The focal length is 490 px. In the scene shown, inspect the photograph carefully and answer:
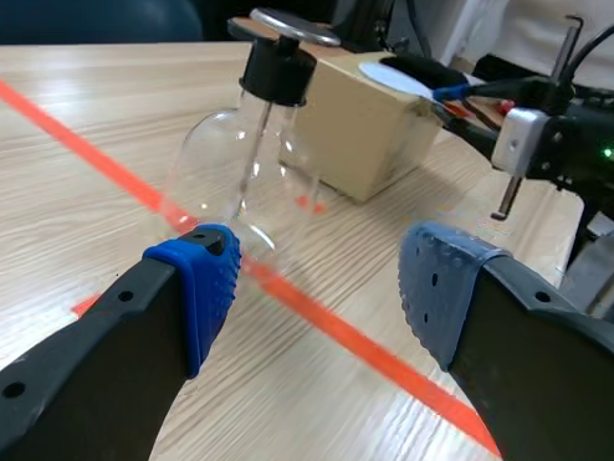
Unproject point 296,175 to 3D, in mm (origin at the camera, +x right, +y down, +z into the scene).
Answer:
(-6, -32, 286)

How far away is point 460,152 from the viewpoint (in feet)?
2.235

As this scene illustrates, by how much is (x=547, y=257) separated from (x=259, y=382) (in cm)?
34.9

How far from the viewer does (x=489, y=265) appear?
0.109 m

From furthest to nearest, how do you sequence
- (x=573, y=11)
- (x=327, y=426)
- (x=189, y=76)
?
(x=573, y=11)
(x=189, y=76)
(x=327, y=426)

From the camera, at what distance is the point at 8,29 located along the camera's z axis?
525 millimetres

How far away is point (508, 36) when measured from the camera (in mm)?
1082

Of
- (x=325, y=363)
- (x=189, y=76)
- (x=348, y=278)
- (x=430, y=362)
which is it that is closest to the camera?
(x=325, y=363)

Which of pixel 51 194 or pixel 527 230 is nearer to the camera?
pixel 51 194

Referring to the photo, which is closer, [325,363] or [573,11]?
[325,363]

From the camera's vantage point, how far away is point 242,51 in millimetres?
771

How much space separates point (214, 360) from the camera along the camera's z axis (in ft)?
0.818

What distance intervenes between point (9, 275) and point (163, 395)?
0.189 metres

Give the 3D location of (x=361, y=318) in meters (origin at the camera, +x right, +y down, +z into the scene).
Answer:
(0.034, 0.057, 0.316)

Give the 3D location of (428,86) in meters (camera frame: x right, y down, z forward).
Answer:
(0.113, -0.135, 0.460)

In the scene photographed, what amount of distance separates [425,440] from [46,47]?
0.551m

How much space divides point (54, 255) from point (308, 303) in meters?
0.155

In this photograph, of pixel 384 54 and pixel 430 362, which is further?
pixel 384 54

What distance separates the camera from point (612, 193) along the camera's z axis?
1.216 ft

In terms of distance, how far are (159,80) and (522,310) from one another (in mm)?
541

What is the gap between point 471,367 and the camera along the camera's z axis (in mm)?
115

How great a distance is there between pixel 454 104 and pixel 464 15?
227.5cm

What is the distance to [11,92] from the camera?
420 mm
